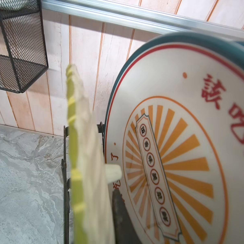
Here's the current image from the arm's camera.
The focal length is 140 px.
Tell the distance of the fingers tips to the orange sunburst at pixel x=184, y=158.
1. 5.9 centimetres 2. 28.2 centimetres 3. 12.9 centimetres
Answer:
1. 5.9 centimetres
